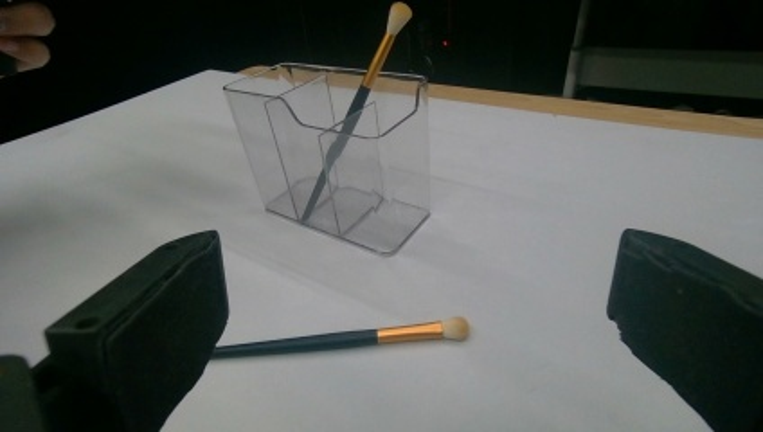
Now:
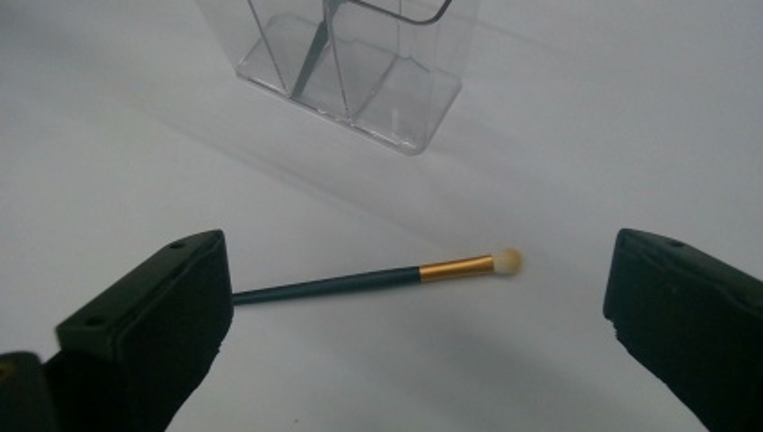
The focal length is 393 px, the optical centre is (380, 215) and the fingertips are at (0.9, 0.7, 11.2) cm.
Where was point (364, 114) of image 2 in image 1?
[352, 231]
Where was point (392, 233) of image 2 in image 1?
[360, 309]
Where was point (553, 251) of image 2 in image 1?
[499, 323]
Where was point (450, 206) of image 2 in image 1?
[412, 290]
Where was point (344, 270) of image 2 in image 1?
[314, 335]
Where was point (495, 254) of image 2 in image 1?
[444, 320]
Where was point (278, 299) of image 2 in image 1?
[255, 354]
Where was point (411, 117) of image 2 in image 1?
[387, 233]
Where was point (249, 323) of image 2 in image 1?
[229, 374]
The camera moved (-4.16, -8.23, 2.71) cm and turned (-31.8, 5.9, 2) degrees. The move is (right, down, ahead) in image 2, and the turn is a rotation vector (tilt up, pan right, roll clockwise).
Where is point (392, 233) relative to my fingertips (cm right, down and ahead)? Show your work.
Same point in image 1: (360, 309)
Lens distortion: small
Without the rotation = (360, 309) rotated by (31.8, -5.9, -2) degrees = (316, 86)
Disparity in y = 86 - 233 = -147 px
Pixels from centre = 86 - 215 = -129 px
Depth = (focal length · move down - pixels from centre · move ahead) / disparity = (393 · (-8.23) - (-129) · 2.71) / (-147) = (-3234.39 - (-349.59)) / (-147) = -2884.8 / (-147) = 19.6 cm
Right of the camera = (x - centre x) · depth / focal length = (392 - 380) · 19.6 / 393 = 0.6 cm
Down from the camera = (y - centre y) · depth / focal length = (233 - 215) · 19.6 / 393 = 0.9 cm
Offset = (right, down, depth) - fingertips = (0.6, 0.9, 19.6) - (0.9, 0.7, 11.2) = (-0.3, 0.2, 8.4) cm
Between the fingers? no
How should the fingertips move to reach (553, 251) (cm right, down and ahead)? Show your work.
Same point in image 1: (499, 323)
Lens distortion: small
Without the rotation = (499, 323) rotated by (31.8, -5.9, -2) degrees = (456, 95)
Disparity in y = 95 - 251 = -156 px
Pixels from centre = 95 - 215 = -120 px
Depth = (focal length · move down - pixels from centre · move ahead) / disparity = (393 · (-8.23) - (-120) · 2.71) / (-156) = (-3234.39 - (-325.2)) / (-156) = -2909.19 / (-156) = 18.6 cm
Right of the camera = (x - centre x) · depth / focal length = (553 - 380) · 18.6 / 393 = 8.2 cm
Down from the camera = (y - centre y) · depth / focal length = (251 - 215) · 18.6 / 393 = 1.7 cm
Offset = (right, down, depth) - fingertips = (8.2, 1.7, 18.6) - (0.9, 0.7, 11.2) = (7.3, 1.0, 7.4) cm
Between the fingers? no
